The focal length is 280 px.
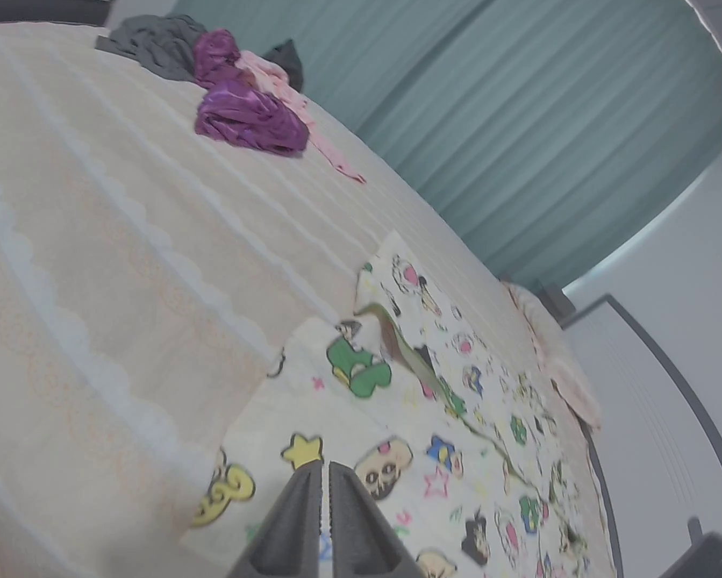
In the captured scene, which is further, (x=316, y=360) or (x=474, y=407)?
(x=474, y=407)

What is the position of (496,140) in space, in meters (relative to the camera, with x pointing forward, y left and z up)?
(1.364, -0.740, 0.804)

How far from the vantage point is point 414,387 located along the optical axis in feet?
0.671

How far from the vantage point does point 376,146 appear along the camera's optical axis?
1494 mm

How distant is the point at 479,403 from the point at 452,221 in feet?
4.770

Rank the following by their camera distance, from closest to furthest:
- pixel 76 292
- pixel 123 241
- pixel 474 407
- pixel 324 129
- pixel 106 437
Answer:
pixel 106 437
pixel 76 292
pixel 123 241
pixel 474 407
pixel 324 129

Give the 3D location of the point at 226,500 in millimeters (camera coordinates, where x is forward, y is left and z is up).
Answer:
(87, 55, -89)

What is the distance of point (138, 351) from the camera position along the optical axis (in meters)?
0.102

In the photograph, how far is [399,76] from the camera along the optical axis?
1302mm

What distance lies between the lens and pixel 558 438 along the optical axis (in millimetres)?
476

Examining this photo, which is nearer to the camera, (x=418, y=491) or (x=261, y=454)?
(x=261, y=454)

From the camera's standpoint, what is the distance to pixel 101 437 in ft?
0.230

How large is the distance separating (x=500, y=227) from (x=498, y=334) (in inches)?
46.12

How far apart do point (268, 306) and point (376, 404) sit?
99 mm

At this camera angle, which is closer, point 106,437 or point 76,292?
point 106,437

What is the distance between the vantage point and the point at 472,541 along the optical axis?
0.161m

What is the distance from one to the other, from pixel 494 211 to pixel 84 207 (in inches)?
68.81

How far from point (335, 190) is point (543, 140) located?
1486 mm

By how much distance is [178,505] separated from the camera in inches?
2.96

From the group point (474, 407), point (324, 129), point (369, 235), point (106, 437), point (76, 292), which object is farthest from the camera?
point (324, 129)

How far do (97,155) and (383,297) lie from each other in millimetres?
275

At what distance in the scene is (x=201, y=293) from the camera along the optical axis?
0.488ft

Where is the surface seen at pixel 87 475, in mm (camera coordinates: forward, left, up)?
(58, 101, -68)
